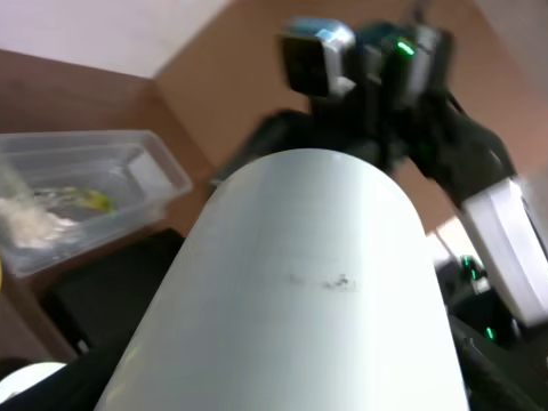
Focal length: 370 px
The direct distance between the surface at (496,240) and the surface at (395,217) works out to 13 inches.
The actual distance between the surface at (532,50) and the surface at (508,82) is close to 71 inches.
The distance between the lens and the surface at (532,50) is 84 inches.
Comparing the surface at (508,82) and the surface at (474,195), the smaller distance from the camera belongs to the surface at (474,195).
